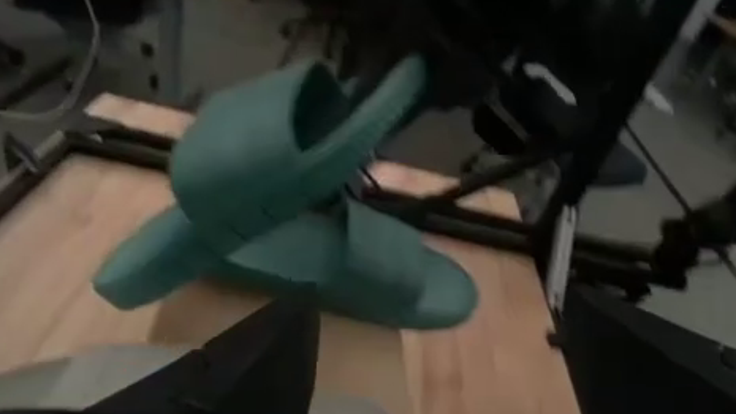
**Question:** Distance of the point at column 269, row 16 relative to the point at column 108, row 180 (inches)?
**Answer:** 157.5 in.

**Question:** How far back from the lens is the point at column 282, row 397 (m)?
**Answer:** 0.081 m.

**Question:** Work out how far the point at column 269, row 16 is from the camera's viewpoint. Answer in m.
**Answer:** 4.391 m.

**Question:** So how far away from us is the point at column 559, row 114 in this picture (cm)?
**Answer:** 30.3 cm.

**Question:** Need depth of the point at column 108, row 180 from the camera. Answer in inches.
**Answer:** 29.0 in.

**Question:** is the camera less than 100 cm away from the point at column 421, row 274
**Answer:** Yes.

